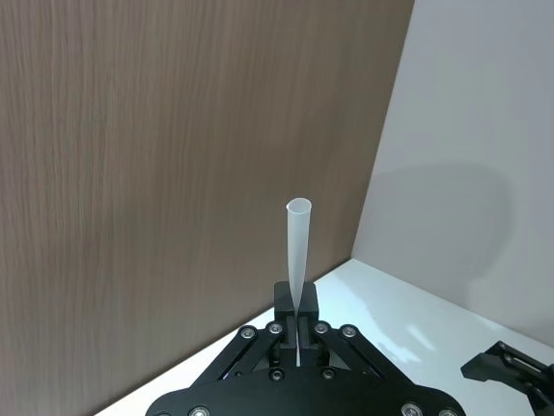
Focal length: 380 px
(1) What distance separates pixel (361, 34) from the camera (cm)? Tell me briefly.
Solution: Roughly 55.0 cm from the viewpoint.
(2) What distance separates pixel (148, 351) from the camera (cm)? Tell me briefly.
Solution: Roughly 42.5 cm from the viewpoint.
(3) What distance separates pixel (498, 315) from the camera (cm)? Tell me briefly.
Solution: Roughly 68.7 cm from the viewpoint.
(4) What distance separates pixel (101, 40) from the camera (cm)? Tell me briefly.
Solution: Roughly 27.3 cm from the viewpoint.
(5) What distance separates pixel (325, 146) from the camera (cm)? Tell me briefly.
Solution: Roughly 58.4 cm from the viewpoint.
(6) What distance separates pixel (225, 81) from the camera (cm)? Tell me briefly.
Solution: Roughly 37.8 cm from the viewpoint.
(7) camera to pixel (66, 261) distance pls
Give it in cm. Tell me briefly.
Solution: Estimated at 30.9 cm.
(8) How far is it from pixel (66, 261) over to pixel (325, 146) (cm)? Answer in a sentence.
Solution: It's about 39.4 cm.
